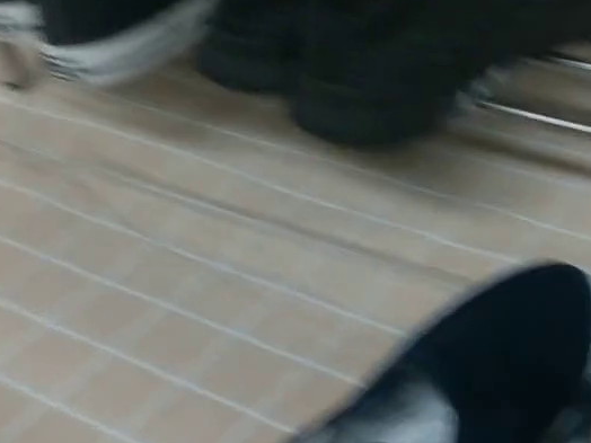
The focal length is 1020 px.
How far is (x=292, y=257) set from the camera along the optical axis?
1.809 ft

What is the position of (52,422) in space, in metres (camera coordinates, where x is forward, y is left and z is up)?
(0.477, 0.110, -0.092)

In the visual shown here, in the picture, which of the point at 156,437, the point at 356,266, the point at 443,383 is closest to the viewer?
the point at 443,383

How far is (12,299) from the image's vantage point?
556 mm

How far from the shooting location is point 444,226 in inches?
21.90

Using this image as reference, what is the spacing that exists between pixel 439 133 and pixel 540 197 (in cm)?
9.4

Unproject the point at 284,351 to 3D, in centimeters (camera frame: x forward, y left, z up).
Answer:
(49.1, 0.5, -6.2)

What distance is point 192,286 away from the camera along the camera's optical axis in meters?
0.54

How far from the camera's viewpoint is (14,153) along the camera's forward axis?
2.235ft

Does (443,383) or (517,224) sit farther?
(517,224)

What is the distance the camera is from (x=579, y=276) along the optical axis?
425mm

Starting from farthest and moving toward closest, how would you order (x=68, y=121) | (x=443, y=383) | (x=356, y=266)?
1. (x=68, y=121)
2. (x=356, y=266)
3. (x=443, y=383)

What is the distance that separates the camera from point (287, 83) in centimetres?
56.0

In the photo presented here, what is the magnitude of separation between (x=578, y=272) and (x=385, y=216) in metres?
0.16

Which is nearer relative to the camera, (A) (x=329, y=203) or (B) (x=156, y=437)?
(B) (x=156, y=437)

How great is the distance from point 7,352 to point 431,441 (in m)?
0.24

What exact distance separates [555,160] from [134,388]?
278mm

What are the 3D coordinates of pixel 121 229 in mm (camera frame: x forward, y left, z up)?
(595, 99, -5)

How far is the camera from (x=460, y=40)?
50.0cm

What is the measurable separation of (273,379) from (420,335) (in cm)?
9.3

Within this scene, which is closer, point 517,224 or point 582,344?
point 582,344

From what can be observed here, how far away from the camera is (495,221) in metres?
0.55

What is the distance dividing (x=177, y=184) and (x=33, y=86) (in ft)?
0.62
